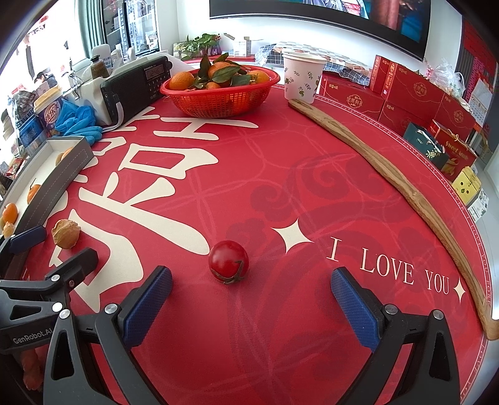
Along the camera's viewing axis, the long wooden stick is 14.4 cm out.
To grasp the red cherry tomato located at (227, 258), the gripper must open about 2.2 cm.
